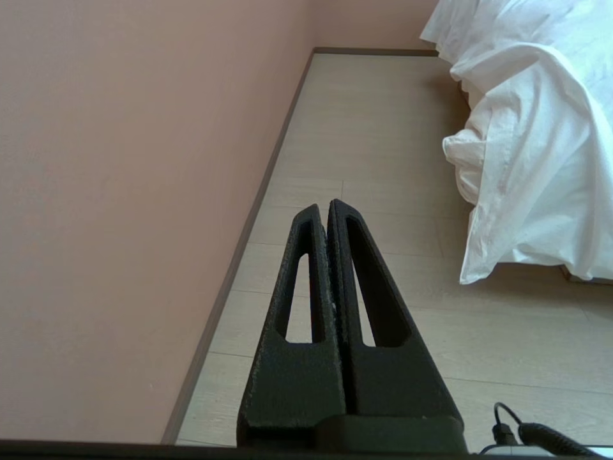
Operator: The point at <463, 303>: more than 20 inches from the lens or not? Reply YES or NO.
Robot: YES
Operator: distance from camera to the point at <148, 304> in inches?
Robot: 23.9
Operator: For this image, determine the depth of the point at <395, 168>. Answer in inches.
Robot: 62.2
Operator: Which has more distance from the camera: the point at <566, 296> or the floor at <364, 147>?
Robot: floor at <364, 147>
Operator: I'm wondering how far the floor at <364, 147> is from the point at <395, 168>. Answer in inches.
Robot: 8.0
Operator: between the point at <505, 257> and the point at <78, 59> which is further from camera
Robot: point at <505, 257>
